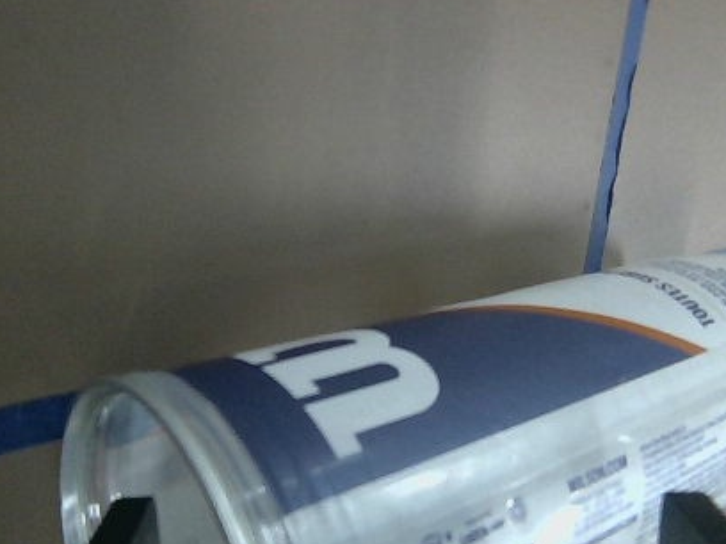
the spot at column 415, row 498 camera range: 0.14 metres
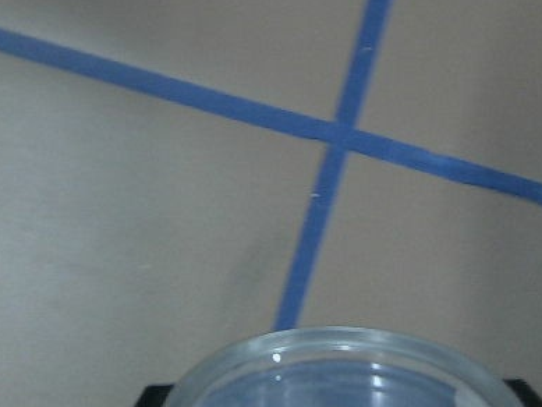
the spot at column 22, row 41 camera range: 0.27 metres
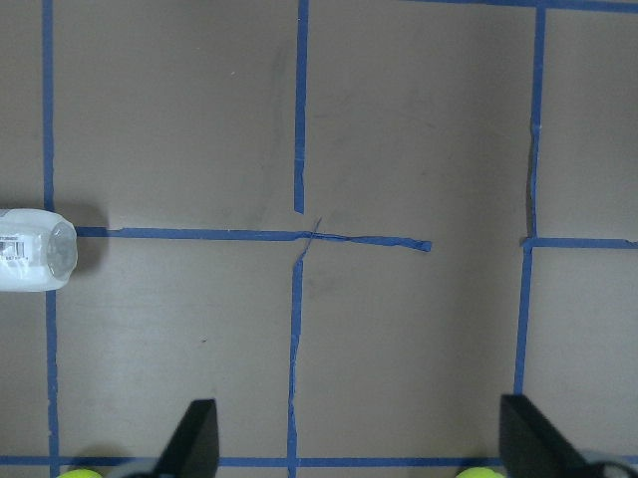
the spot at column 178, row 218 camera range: 0.46 metres
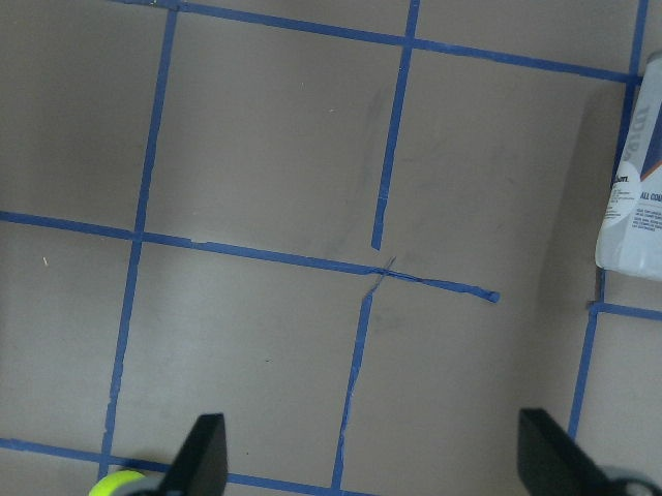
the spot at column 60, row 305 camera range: 0.49 metres
